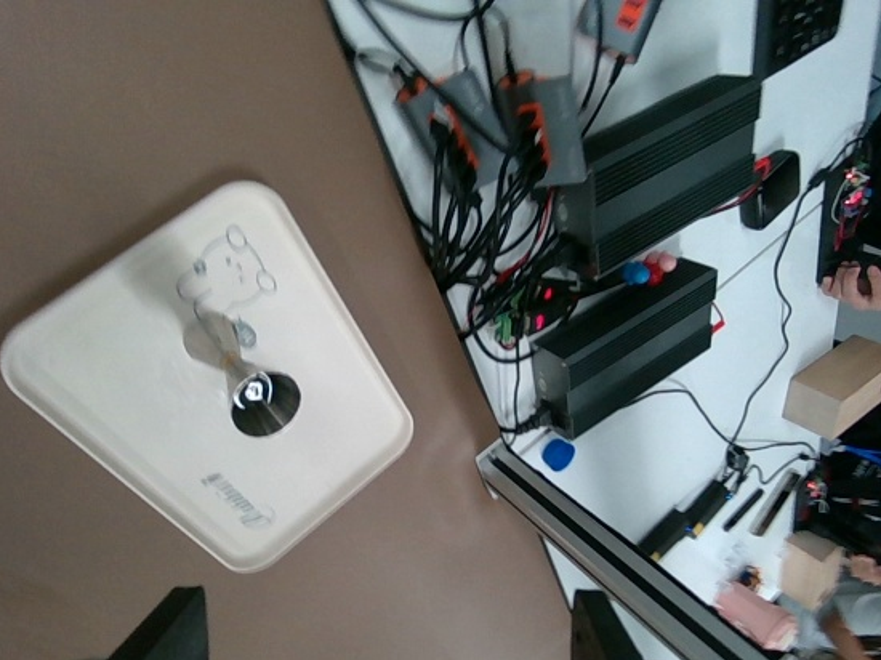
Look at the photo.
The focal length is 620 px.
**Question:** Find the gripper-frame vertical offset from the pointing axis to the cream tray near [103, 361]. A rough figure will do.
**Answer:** The up/down offset of the cream tray near [103, 361] from the tool axis, in the gripper frame, is 6 cm up.

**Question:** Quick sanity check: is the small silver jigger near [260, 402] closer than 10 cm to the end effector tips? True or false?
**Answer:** False.

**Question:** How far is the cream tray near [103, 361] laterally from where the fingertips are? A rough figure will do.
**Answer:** 22 cm left, more or less.

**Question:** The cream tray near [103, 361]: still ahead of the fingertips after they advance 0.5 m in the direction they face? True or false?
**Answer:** False.

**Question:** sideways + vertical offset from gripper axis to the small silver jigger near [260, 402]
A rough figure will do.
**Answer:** Move the gripper 9 cm left and 4 cm up.

